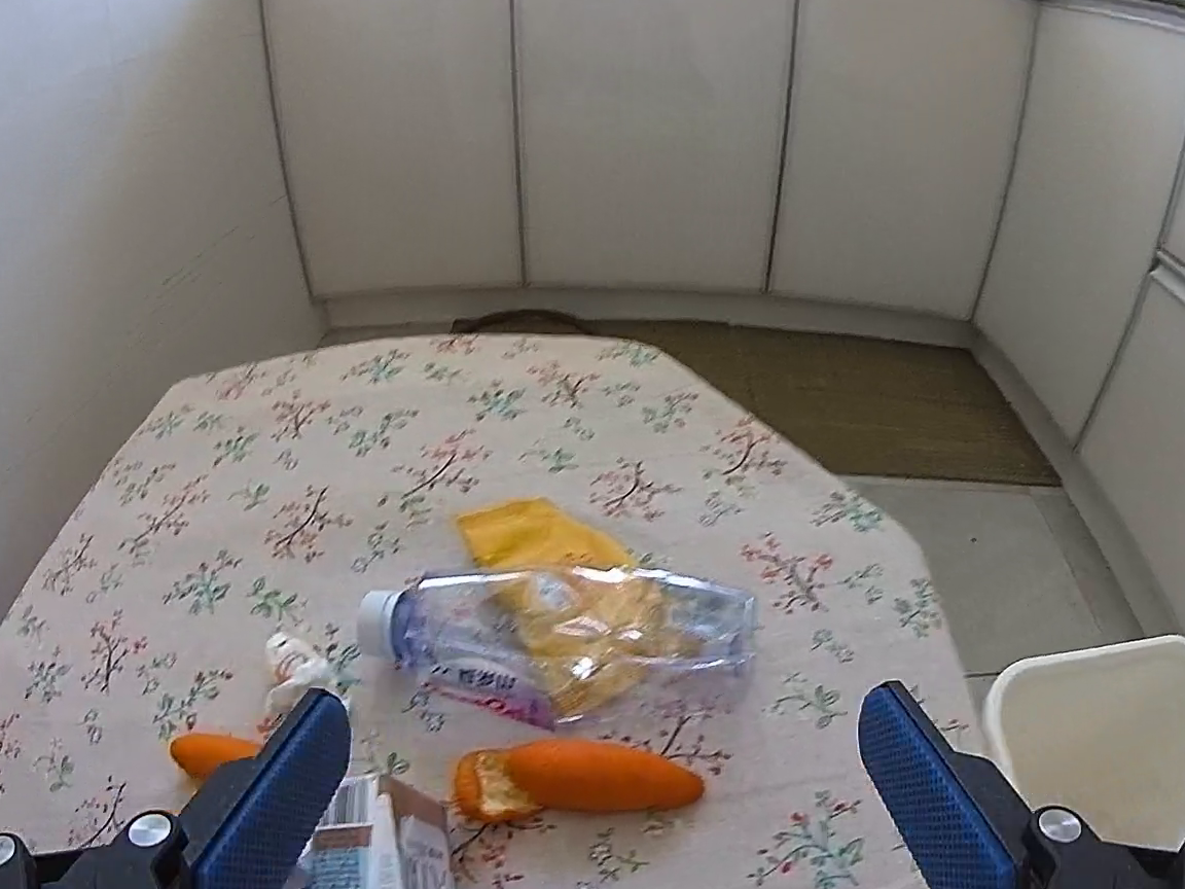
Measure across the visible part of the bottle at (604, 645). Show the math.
Real size ≈ 17.5 cm
Endpoints: (369, 656), (752, 639)
Size in the image = √((752 − 369)² + (656 − 639)²) = 383 px
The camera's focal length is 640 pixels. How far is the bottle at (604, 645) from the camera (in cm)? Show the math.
Distance = focal length × real size ÷ size in the image = 640 × 17.5 ÷ 383 = 29.2 cm
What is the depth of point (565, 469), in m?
0.399
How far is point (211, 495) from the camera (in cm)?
38.1
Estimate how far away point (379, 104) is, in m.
0.778
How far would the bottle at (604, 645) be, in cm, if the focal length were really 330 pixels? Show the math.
Distance = focal length × real size ÷ size in the image = 330 × 17.5 ÷ 383 = 15.1 cm
